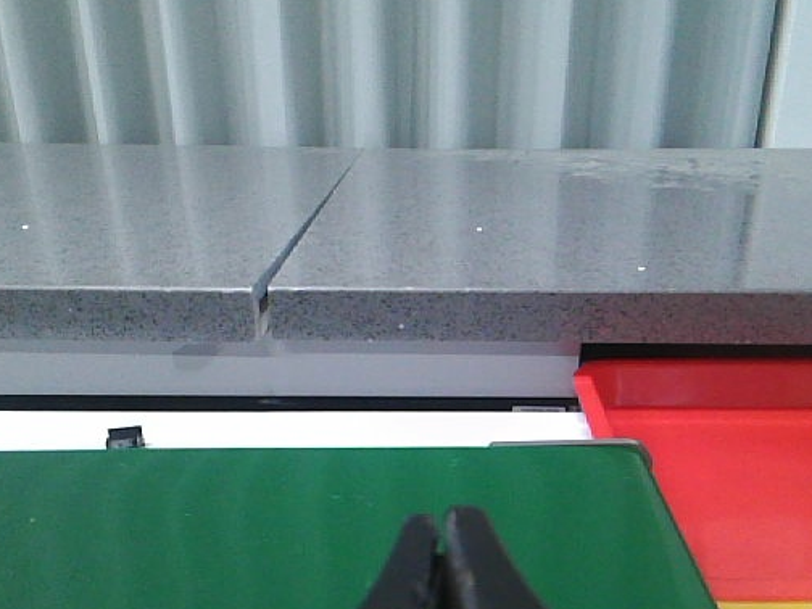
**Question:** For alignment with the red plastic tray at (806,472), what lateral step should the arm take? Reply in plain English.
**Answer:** The lateral shift required before the jaws line up with the red plastic tray is 0.221 meters right.

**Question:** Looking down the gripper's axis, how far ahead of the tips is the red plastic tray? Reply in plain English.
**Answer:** Along where the gripper points, the separation between its tips and the red plastic tray is 0.339 meters.

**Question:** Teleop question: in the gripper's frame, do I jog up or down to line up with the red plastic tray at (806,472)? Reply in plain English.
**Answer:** To aim directly at the red plastic tray at (806,472), the end effector must shift, in its own frame, down.

